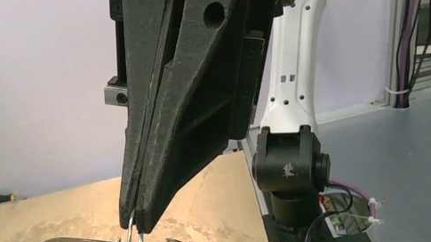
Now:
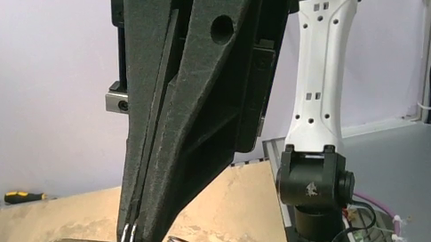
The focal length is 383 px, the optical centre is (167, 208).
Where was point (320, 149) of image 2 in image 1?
[296, 130]
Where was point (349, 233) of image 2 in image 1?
[327, 218]
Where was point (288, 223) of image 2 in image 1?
[265, 211]
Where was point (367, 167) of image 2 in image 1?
[340, 153]
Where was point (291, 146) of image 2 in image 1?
[266, 128]
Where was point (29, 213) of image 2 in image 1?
out of view
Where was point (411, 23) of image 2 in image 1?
[377, 8]
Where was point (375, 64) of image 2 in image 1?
[343, 50]
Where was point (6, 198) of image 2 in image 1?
out of view
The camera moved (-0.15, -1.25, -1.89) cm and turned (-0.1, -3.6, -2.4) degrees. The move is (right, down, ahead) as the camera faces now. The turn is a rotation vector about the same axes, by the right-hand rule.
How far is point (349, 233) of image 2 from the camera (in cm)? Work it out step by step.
Same point in image 1: (327, 218)
Lens distortion: small
Corrected for the turn = (327, 218) rotated by (0.1, 3.6, 2.4) degrees = (355, 225)
Parallax in y = 225 - 233 = -8 px, too small to triangulate
Estimated depth ~ 54.1 cm
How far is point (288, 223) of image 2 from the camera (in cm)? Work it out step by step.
Same point in image 1: (265, 211)
Lens distortion: small
Corrected for the turn = (265, 211) rotated by (0.1, 3.6, 2.4) degrees = (291, 215)
Parallax in y = 215 - 223 = -8 px, too small to triangulate
Estimated depth ~ 60.2 cm
